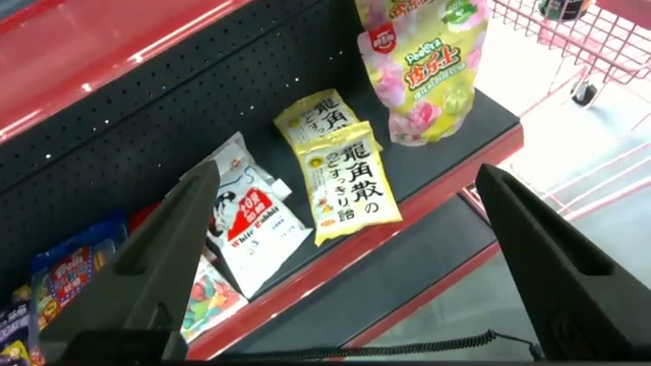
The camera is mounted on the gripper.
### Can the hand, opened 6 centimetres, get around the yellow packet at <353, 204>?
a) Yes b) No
b) No

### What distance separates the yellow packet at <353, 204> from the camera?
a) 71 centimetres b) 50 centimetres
b) 50 centimetres

